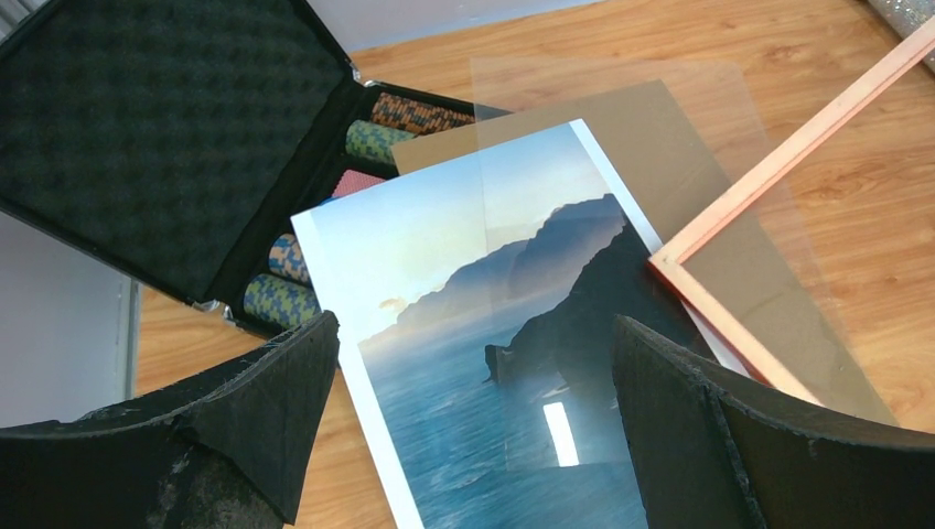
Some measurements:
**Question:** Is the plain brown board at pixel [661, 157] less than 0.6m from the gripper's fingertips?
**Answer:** Yes

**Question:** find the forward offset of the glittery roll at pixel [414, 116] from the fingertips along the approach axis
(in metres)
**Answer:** 0.353m

